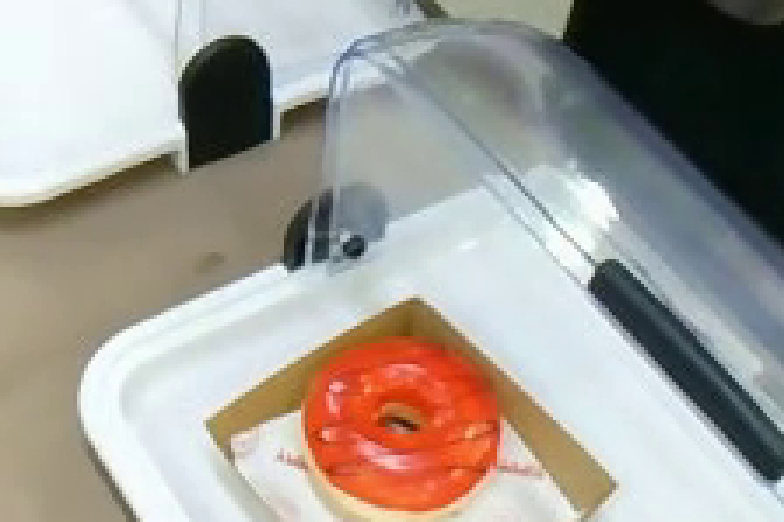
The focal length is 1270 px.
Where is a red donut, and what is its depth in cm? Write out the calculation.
Position in the image: (400, 415)
Edge pixels: (306, 430), (498, 430)
Size in pixels = 498 - 306 = 192 px
Physical size ≈ 8.7 cm
Depth = focal length × physical size / size in pixels = 1270 × 8.7 / 192 = 57.5 cm
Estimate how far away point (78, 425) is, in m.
0.575
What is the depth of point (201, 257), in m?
0.650
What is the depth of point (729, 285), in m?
0.450
